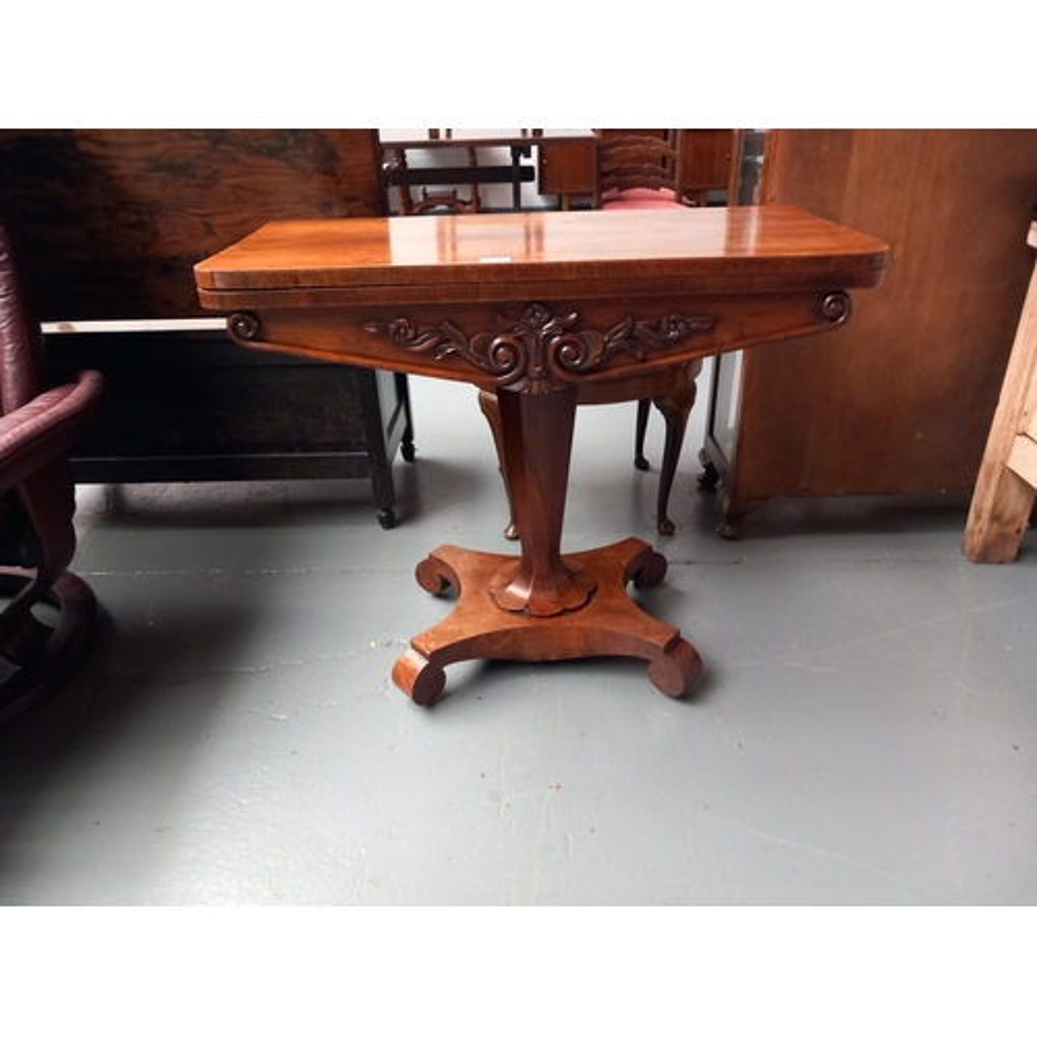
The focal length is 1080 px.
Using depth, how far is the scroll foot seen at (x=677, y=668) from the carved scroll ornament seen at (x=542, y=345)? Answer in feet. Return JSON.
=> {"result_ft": 1.8}
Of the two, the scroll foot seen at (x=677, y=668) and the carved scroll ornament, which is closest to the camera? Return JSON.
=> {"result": "carved scroll ornament"}
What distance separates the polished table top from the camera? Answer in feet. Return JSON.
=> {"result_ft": 4.6}
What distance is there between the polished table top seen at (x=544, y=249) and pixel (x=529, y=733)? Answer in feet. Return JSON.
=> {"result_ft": 2.3}
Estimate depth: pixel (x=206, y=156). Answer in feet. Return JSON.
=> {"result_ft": 6.1}
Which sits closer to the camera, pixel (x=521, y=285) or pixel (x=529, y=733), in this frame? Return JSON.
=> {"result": "pixel (x=521, y=285)"}
